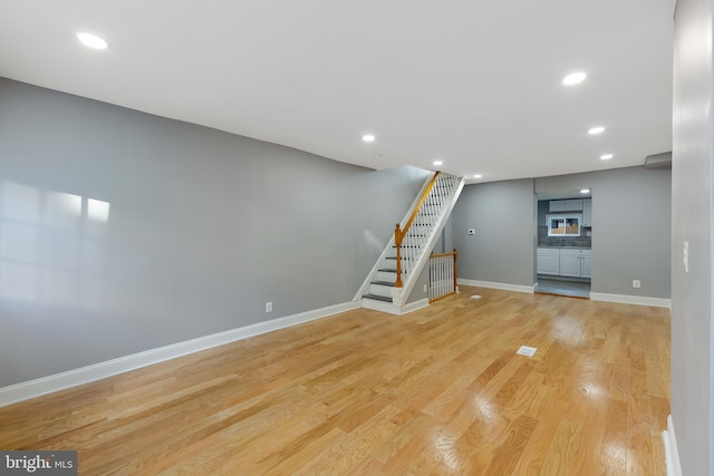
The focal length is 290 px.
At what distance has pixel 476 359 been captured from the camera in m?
2.94

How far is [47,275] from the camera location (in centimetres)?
232

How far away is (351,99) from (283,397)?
8.22 ft

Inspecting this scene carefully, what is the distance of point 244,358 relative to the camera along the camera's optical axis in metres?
2.95

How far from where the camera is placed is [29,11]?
4.99ft

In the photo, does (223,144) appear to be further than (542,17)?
Yes

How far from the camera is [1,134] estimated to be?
84.8 inches

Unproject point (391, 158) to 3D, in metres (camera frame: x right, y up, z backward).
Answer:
(0.53, 1.23, -4.50)

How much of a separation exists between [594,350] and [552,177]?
4.01m

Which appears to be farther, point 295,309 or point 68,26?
point 295,309

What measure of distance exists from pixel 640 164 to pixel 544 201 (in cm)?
338

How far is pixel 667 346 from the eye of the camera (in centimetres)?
323

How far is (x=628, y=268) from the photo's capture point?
16.9 ft

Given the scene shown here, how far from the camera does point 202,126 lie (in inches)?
124

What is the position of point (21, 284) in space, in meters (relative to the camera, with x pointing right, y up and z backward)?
(-2.56, -0.36, -2.22)

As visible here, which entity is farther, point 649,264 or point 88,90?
point 649,264

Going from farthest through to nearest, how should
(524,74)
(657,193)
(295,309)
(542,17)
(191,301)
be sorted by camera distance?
(657,193) → (295,309) → (191,301) → (524,74) → (542,17)

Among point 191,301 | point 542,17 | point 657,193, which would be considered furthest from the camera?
point 657,193

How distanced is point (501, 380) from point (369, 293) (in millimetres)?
2816

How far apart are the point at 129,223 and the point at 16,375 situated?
135 cm

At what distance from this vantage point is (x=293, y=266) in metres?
4.03

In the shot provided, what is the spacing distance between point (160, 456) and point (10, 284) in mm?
1801

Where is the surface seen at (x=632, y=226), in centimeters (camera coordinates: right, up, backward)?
(483, 20, -511)
